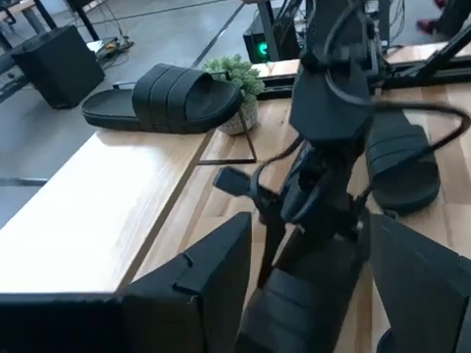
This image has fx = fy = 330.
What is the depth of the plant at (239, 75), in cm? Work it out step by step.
Real span ≈ 10.1 cm
Opposite edges: (217, 58), (259, 92)
Span in the image = √((259 − 217)² + (92 − 58)²) = 54 px
Distance = focal length × real span / span in the image = 330 × 10.1 / 54 = 61.7 cm
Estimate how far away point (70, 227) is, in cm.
36.3
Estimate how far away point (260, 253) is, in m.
0.463
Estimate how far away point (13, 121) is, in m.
3.157
